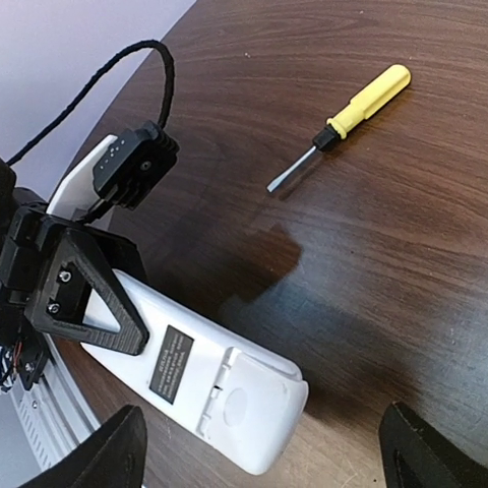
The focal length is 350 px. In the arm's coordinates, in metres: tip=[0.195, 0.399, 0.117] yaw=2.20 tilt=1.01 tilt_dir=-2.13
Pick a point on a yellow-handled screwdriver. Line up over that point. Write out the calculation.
Yellow-handled screwdriver: at (389, 83)
Where the gripper would land: (359, 413)
Gap right in the image ≈ 0.064 m
Gap up in the image ≈ 0.217 m
Image right, in the arm's axes = (cos(yaw), sin(yaw)) = (cos(2.20), sin(2.20)) = (-0.589, 0.808)
Image up, in the arm's axes = (-sin(yaw), cos(yaw)) = (-0.808, -0.589)
Move = gap right × image right + gap up × image up = 0.064 × (-0.589, 0.808) + 0.217 × (-0.808, -0.589) = (-0.213, -0.076) m
New position = tip + move = (0.195, 0.399) + (-0.213, -0.076) = (-0.018, 0.323) m
Distance to move = √((-0.213)² + (-0.076)²) = 0.226 m
Lined up already (within 0.02 m)? 0.226 ≥ 0.02, so no
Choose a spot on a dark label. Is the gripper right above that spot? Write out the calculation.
Dark label: at (177, 345)
Where the gripper would land: (359, 413)
Gap right in the image ≈ -0.060 m
Gap up in the image ≈ 0.035 m
Image right, in the arm's axes = (cos(yaw), sin(yaw)) = (cos(2.20), sin(2.20)) = (-0.589, 0.808)
Image up, in the arm's axes = (-sin(yaw), cos(yaw)) = (-0.808, -0.589)
Move = gap right × image right + gap up × image up = -0.060 × (-0.589, 0.808) + 0.035 × (-0.808, -0.589) = (0.007, -0.069) m
New position = tip + move = (0.195, 0.399) + (0.007, -0.069) = (0.202, 0.330) m
Distance to move = √(0.007² + (-0.069)²) = 0.069 m
Lined up (within 0.02 m)? 0.069 ≥ 0.02, so no
